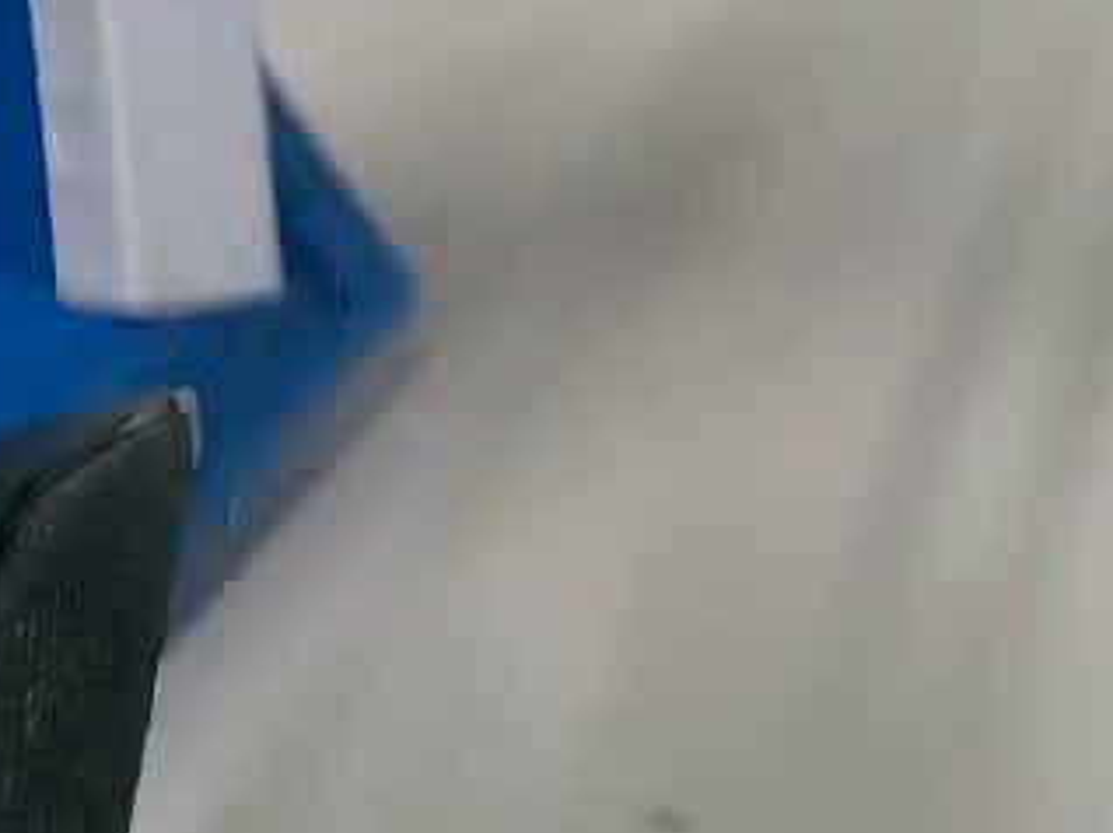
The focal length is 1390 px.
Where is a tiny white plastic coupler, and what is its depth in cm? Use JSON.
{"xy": [152, 138], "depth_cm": 13.9}
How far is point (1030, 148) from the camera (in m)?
0.34
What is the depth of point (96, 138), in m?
0.14
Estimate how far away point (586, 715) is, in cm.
21.3
